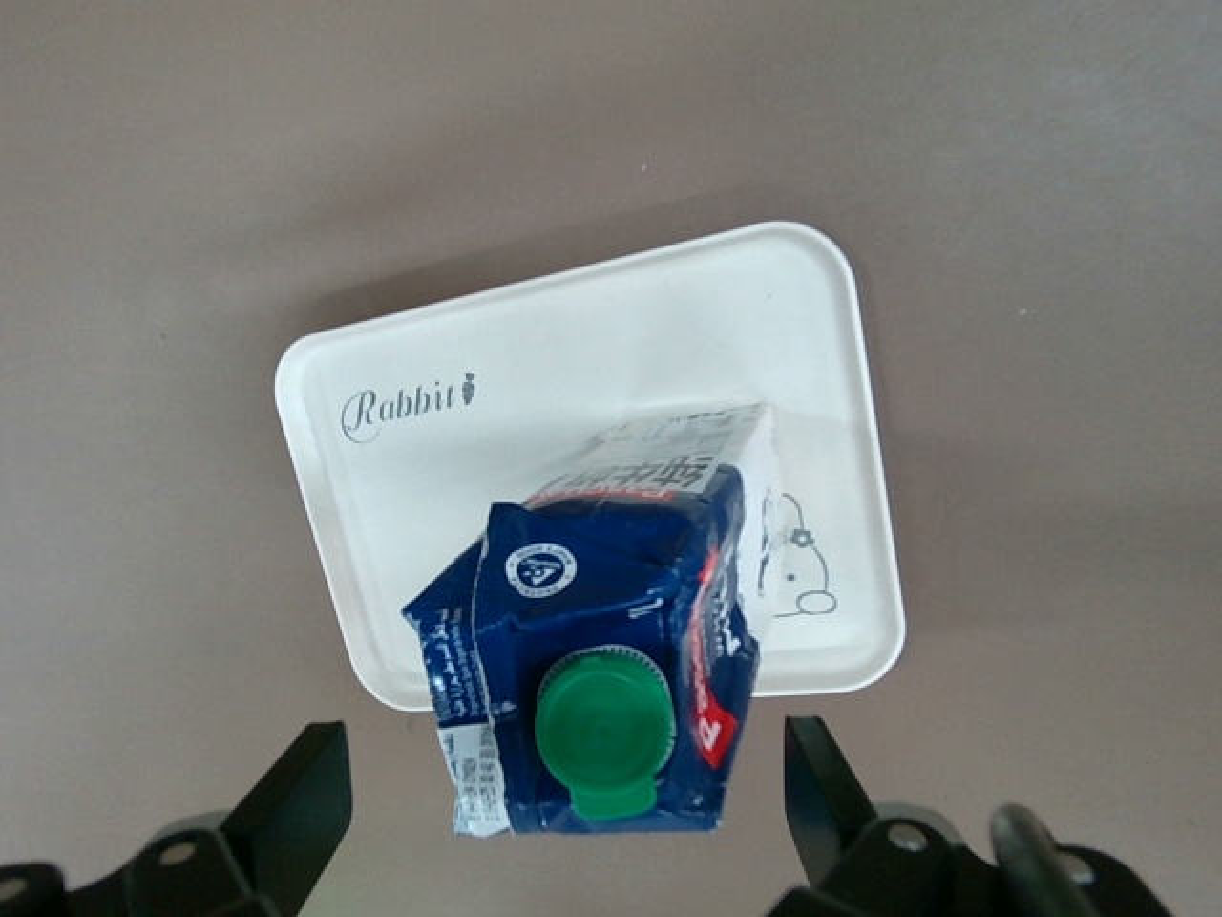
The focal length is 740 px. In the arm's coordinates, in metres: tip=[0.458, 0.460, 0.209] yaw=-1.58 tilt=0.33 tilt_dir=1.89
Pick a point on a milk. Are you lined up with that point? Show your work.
Milk: pixel (592, 633)
Spot straight below the gripper: (567, 730)
Offset right in the picture ≈ 0.003 m
Offset up in the picture ≈ 0.020 m
Picture right, in the arm's axes = (cos(yaw), sin(yaw)) = (cos(-1.58), sin(-1.58)) = (-0.009, -1.000)
Picture up, in the arm's axes = (-sin(yaw), cos(yaw)) = (1.000, -0.009)
Move = offset right * picture right + offset up * picture up = 0.003 * (-0.009, -1.000) + 0.020 * (1.000, -0.009) = (0.020, -0.003) m
New position = tip + move = (0.458, 0.460) + (0.020, -0.003) = (0.478, 0.457) m
Distance to move = sqrt(0.020^2 + (-0.003)^2) = 0.02022 m
Lined up (within 0.02 m)? 0.02022 >= 0.02, so no
